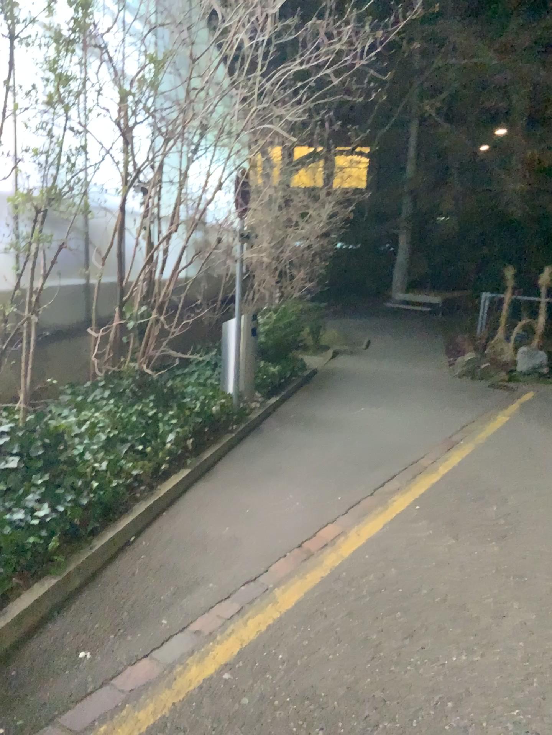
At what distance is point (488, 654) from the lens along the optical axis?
8.40 ft

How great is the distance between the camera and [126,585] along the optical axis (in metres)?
2.94

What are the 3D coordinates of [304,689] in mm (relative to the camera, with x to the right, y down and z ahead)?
(112, 1239, 2297)

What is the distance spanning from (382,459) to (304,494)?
1000mm

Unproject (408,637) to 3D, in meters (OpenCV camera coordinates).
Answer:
(0.58, 1.21, 2.66)

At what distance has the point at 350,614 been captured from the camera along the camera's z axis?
2816 mm

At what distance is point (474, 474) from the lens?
4785 mm

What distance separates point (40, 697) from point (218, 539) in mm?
1414

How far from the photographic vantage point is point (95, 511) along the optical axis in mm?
3322

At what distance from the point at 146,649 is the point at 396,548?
1.59m

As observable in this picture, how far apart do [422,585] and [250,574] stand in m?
0.88

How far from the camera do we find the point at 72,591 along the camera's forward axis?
283 centimetres

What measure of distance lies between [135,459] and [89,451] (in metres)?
0.40

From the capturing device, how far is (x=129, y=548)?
330cm

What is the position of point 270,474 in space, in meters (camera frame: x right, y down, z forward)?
(-0.03, 0.86, 4.59)

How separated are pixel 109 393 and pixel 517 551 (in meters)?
2.99

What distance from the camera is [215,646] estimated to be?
253 cm

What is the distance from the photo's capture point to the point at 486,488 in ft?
14.8
